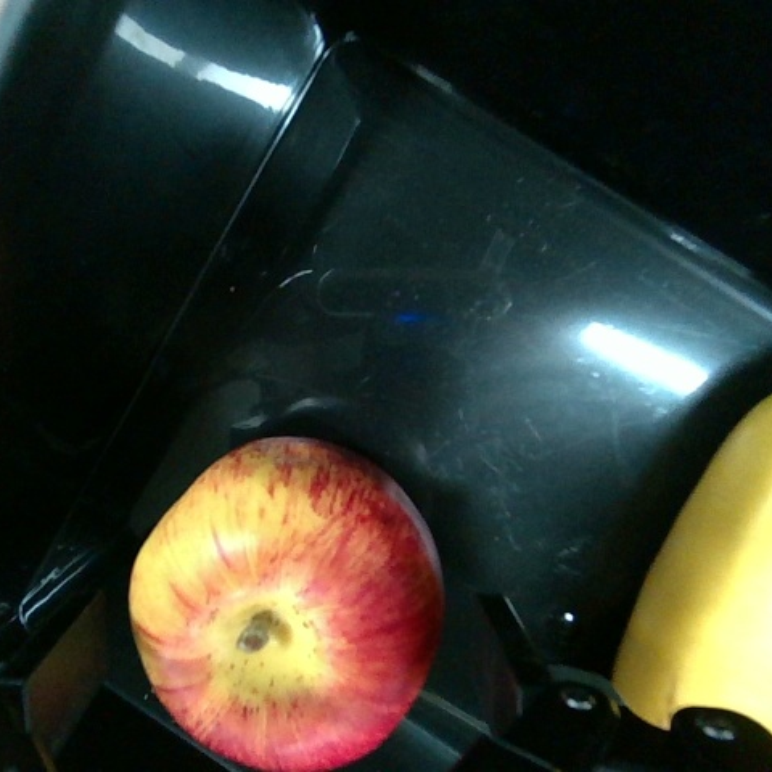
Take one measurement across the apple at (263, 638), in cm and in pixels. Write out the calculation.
Actual size: about 7.2 cm
Edges: (183, 725), (401, 489)
Apparent size = sqrt((401 - 183)^2 + (725 - 489)^2) = 321 px
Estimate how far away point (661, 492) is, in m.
0.175
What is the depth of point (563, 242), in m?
0.169
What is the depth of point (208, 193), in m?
0.162
